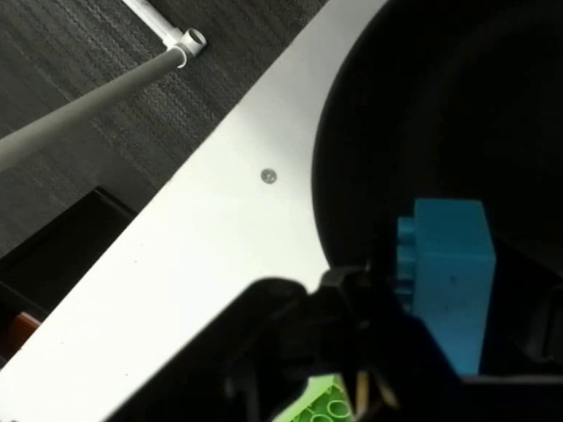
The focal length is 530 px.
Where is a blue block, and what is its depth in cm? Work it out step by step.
Location: (446, 259)
Edge pixels: (397, 285), (490, 288)
Size in pixels = √((490 − 397)² + (288 − 285)²) = 93 px
True size ≈ 2.4 cm
Depth = focal length × true size ÷ size in pixels = 530 × 2.4 ÷ 93 = 13.7 cm
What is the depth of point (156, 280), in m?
0.303
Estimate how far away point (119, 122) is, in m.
1.205
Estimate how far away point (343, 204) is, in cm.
19.2
